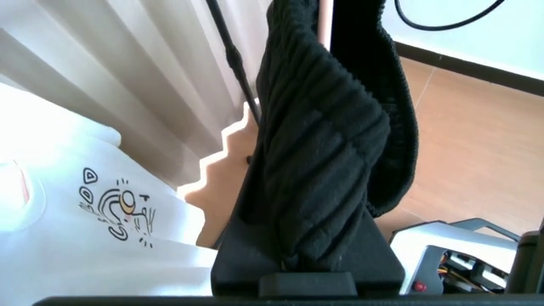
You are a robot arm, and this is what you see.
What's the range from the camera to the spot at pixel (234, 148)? 1.474 metres.
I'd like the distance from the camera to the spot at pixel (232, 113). 1.484 metres.
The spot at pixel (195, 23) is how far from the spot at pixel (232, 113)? 0.544 metres.
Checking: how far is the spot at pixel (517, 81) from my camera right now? 1.283 metres.
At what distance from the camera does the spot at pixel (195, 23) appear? 1.016 metres.
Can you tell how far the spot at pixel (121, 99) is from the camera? 0.897 metres.
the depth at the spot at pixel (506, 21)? 1.110 metres.
